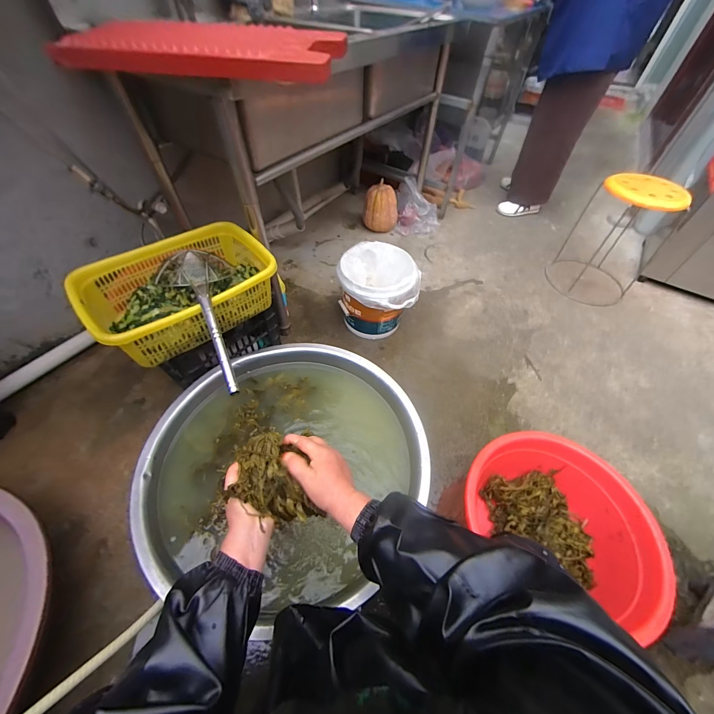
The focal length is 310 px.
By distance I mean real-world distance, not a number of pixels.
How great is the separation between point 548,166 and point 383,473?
69.92 inches

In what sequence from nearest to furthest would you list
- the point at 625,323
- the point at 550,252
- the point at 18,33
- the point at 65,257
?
the point at 18,33
the point at 65,257
the point at 625,323
the point at 550,252

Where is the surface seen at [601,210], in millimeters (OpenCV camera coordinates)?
(1422, -854, 1804)

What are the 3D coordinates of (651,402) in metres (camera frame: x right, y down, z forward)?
(0.982, 0.152, 1.032)

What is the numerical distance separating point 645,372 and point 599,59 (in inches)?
49.21

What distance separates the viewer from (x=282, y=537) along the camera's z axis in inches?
26.13

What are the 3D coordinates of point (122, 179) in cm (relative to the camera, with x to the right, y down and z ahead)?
(-69.4, -52.5, 91.7)

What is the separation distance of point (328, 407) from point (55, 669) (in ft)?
2.675

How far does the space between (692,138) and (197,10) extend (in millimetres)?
2137

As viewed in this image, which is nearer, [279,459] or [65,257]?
[279,459]

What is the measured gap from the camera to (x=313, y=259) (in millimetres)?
1471

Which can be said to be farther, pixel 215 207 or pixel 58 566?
pixel 215 207

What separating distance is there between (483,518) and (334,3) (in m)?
1.981

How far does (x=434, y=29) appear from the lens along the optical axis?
1094 millimetres

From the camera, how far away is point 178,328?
0.707m

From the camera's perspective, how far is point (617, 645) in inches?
9.27

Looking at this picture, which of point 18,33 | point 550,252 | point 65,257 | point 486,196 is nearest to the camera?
point 18,33

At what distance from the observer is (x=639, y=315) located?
1.285 m

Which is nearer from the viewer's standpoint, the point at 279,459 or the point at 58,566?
the point at 279,459

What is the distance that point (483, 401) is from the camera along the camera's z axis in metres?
1.032

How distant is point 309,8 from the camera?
1.118 m

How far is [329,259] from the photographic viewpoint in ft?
4.854

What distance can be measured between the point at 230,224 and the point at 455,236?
1184mm
